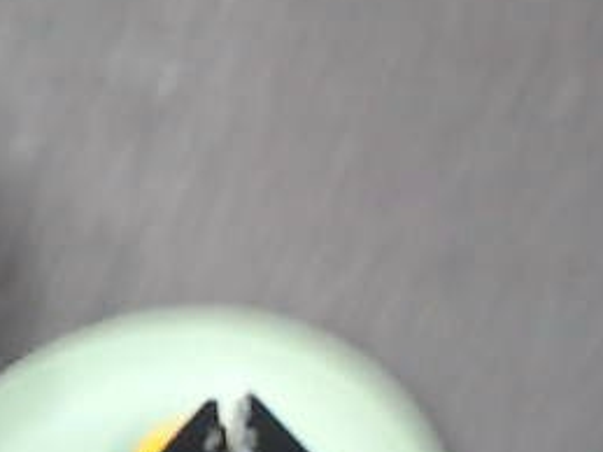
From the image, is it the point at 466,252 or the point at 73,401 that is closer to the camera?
the point at 73,401

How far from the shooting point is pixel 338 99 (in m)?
0.553

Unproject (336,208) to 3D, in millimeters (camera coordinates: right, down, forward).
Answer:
(16, -8, 492)

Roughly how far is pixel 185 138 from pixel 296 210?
84 millimetres

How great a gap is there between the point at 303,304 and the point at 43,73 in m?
0.242

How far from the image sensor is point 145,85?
57.7cm

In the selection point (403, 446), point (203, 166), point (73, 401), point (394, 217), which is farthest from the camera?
point (203, 166)

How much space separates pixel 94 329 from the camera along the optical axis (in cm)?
44.9

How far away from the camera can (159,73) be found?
586 mm

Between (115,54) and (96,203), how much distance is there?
131 mm

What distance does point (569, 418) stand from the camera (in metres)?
0.399

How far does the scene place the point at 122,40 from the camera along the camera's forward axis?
61.3 centimetres

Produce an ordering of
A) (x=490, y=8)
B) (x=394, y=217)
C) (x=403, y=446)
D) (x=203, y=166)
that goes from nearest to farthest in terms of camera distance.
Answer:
(x=403, y=446), (x=394, y=217), (x=203, y=166), (x=490, y=8)

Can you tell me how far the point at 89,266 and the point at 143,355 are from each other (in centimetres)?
8.0

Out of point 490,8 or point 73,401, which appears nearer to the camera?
point 73,401

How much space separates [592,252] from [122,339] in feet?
0.665

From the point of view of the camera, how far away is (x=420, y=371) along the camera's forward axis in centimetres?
42.0

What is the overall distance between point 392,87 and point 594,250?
0.150 m

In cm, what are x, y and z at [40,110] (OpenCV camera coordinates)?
(-14.3, -6.4, 56.9)

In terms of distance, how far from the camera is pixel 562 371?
414mm

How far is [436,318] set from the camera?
0.438 metres

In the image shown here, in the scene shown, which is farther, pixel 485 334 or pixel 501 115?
pixel 501 115

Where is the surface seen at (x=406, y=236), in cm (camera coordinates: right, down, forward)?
(4.7, 0.5, 47.4)
